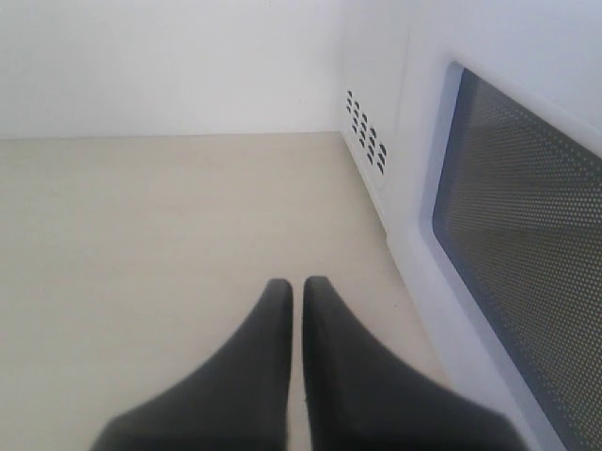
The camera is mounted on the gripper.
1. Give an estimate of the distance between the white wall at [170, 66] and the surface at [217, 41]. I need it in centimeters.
About 6 cm.
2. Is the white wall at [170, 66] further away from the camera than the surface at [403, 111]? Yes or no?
Yes.
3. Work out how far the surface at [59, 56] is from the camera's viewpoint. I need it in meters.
Estimated at 0.51 m.
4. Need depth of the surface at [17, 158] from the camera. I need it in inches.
Somewhere near 21 in.
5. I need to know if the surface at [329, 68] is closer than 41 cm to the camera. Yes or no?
No.
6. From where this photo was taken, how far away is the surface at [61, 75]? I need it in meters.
It's about 0.52 m away.
